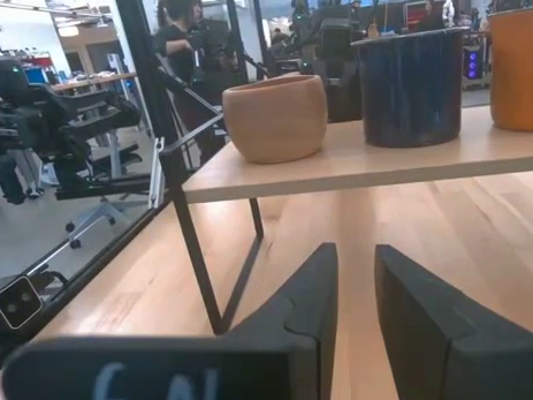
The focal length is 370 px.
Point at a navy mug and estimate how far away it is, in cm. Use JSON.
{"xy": [411, 62], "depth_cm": 29.5}
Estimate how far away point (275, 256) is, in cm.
48.5
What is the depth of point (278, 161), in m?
0.34
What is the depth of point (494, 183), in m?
0.61
